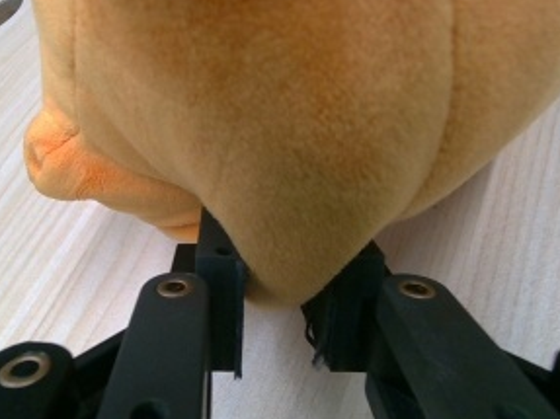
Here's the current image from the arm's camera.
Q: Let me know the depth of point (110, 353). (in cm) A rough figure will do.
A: around 7 cm
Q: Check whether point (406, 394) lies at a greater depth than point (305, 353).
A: no
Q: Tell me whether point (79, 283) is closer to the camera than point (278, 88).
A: no
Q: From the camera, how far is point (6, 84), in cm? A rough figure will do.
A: around 25 cm
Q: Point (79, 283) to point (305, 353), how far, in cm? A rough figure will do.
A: around 9 cm
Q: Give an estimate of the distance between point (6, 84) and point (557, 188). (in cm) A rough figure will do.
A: around 28 cm
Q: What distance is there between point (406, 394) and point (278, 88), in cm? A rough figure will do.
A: around 5 cm
